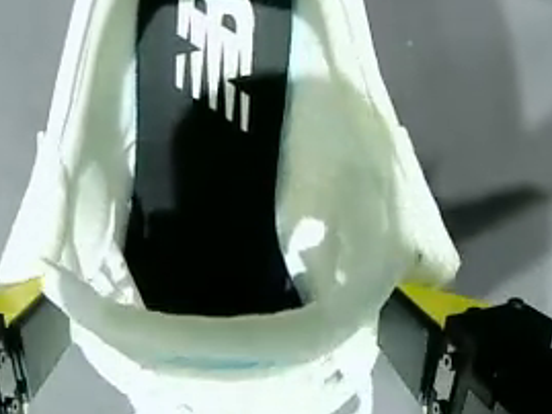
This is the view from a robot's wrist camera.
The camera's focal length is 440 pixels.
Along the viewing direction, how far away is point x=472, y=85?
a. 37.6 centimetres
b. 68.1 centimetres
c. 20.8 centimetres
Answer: c
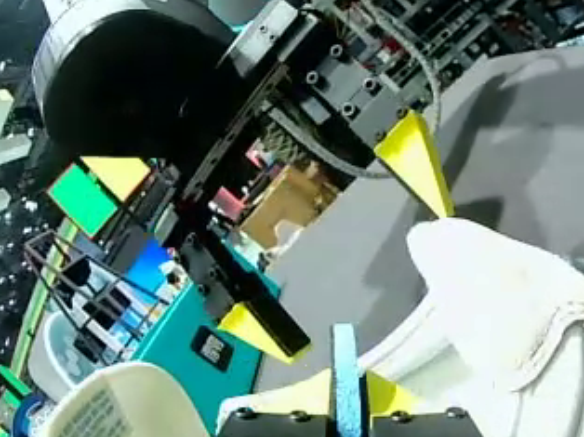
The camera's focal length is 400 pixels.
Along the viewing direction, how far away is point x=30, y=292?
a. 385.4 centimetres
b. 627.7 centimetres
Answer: b
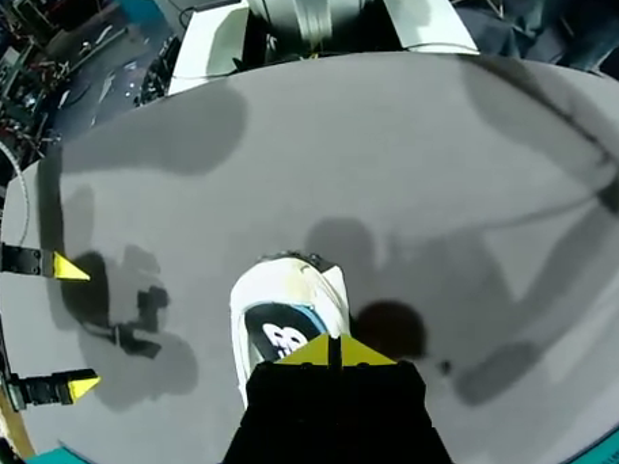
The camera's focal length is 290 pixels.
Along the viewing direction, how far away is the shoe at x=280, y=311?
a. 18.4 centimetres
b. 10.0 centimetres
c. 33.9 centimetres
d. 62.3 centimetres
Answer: a
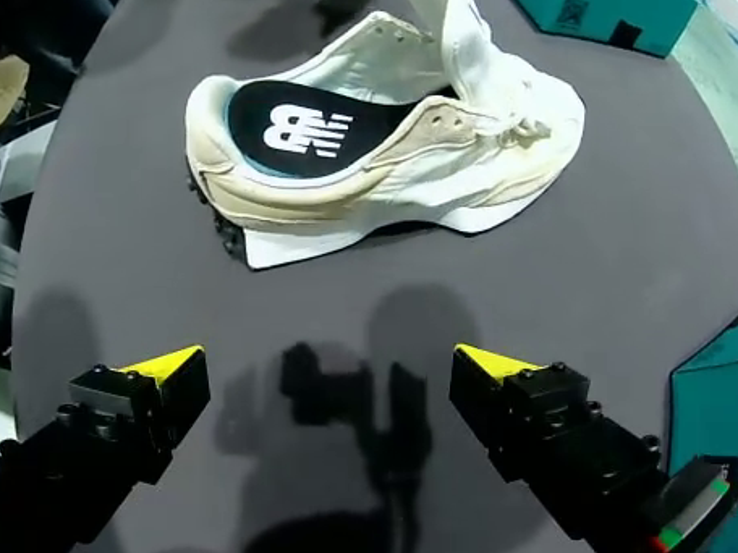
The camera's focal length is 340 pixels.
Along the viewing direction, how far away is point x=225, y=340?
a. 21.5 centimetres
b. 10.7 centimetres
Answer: a
